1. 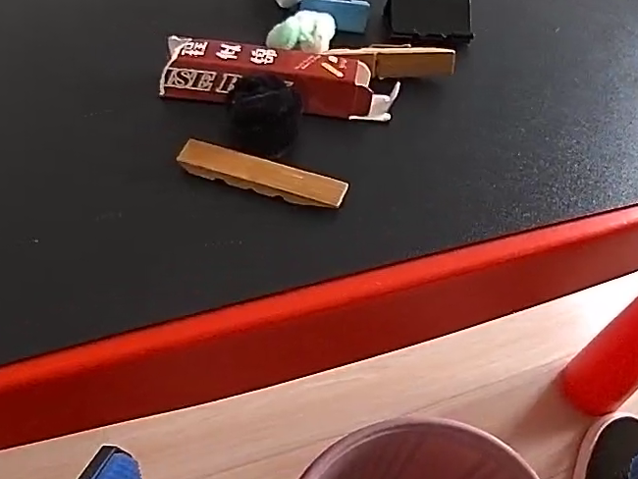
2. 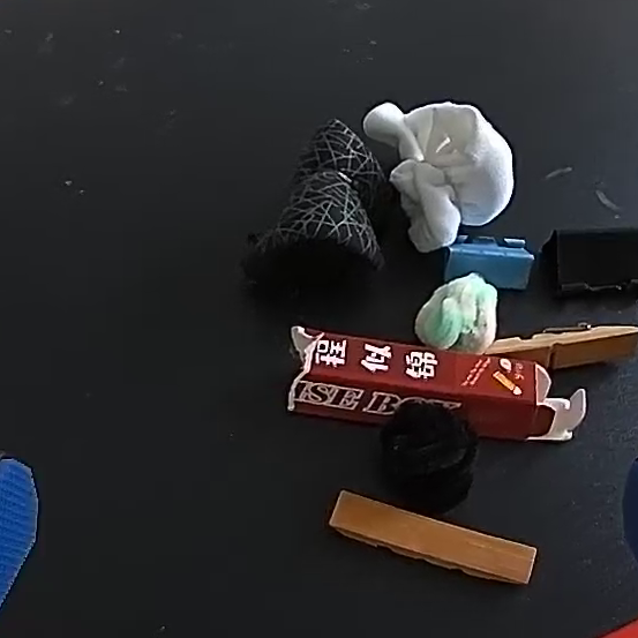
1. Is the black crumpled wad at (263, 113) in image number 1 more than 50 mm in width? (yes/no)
no
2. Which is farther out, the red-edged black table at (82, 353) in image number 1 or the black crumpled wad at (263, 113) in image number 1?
the black crumpled wad
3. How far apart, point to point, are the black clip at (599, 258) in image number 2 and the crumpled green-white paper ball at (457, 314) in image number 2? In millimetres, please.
Straight line: 69 mm.
